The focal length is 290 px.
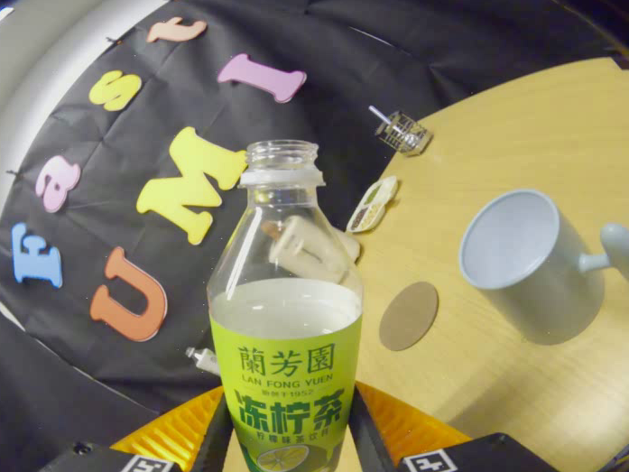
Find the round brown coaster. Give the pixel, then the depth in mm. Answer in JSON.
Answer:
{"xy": [408, 314], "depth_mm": 310}

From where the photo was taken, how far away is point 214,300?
9.3 cm

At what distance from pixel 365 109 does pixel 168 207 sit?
71.5cm

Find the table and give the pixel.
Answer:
[546, 408]

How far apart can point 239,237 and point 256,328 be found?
1.43 inches

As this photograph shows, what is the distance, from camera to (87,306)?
77.6 cm

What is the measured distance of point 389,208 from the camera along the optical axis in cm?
63.5

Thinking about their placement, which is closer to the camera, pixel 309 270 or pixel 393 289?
pixel 309 270

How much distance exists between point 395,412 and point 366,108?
948mm

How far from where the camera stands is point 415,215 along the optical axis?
0.483 m

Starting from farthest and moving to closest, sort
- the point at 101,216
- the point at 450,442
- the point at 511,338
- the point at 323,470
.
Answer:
the point at 101,216 → the point at 511,338 → the point at 323,470 → the point at 450,442

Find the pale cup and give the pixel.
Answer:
(533, 263)

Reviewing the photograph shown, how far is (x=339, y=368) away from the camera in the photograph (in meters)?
0.092

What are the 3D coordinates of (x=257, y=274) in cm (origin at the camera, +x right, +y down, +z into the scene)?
(-1.8, 1.4, 9.0)

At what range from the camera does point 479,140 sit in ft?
1.327

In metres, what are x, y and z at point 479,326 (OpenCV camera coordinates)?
(0.142, 0.081, 0.205)

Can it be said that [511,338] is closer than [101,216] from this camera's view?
Yes

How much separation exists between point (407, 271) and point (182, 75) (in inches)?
39.66

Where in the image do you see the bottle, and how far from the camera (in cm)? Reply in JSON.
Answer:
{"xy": [285, 319], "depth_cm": 8.6}

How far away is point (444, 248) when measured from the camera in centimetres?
33.6

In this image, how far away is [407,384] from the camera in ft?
0.741
